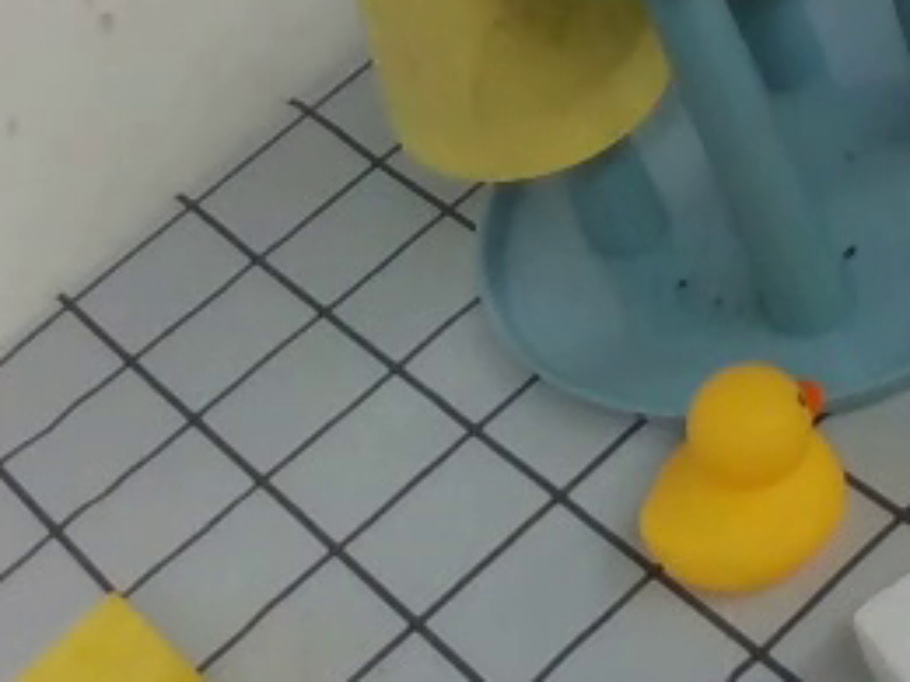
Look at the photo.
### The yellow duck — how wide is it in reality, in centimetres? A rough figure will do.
Around 4 centimetres.

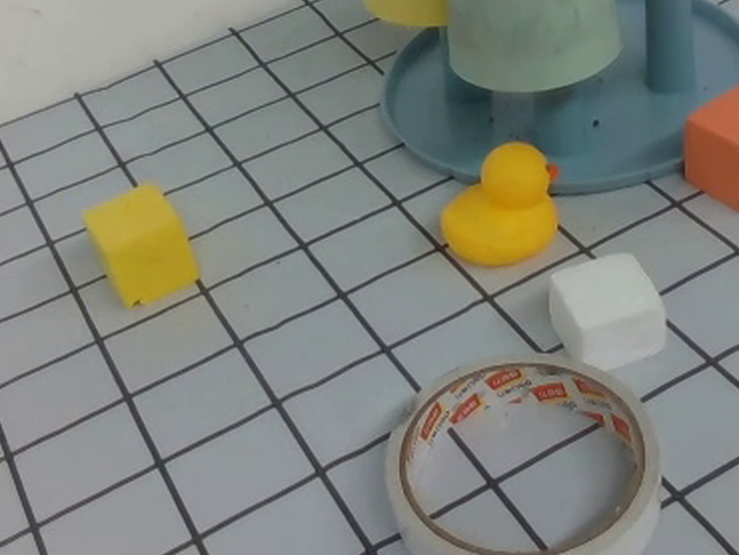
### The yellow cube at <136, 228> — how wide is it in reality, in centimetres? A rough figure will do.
Around 3 centimetres.

